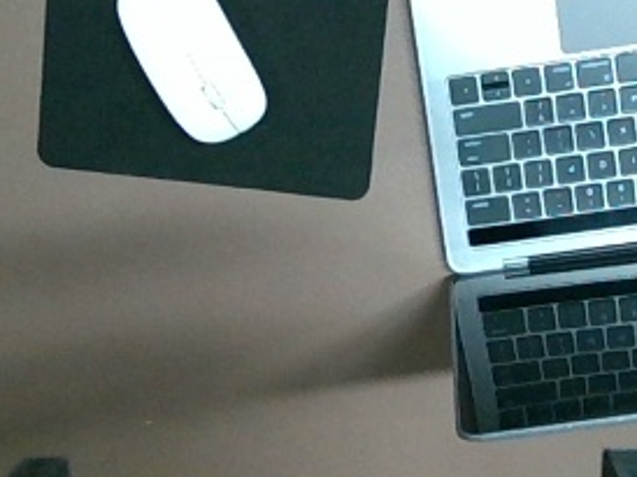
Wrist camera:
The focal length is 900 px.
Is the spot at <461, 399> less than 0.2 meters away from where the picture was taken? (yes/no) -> no
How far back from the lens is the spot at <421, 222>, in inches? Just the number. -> 21.6
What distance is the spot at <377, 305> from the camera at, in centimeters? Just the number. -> 56.2
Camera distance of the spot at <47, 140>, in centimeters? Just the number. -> 56.5
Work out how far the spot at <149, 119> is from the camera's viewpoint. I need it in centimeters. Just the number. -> 55.4
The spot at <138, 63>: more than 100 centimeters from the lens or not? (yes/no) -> no
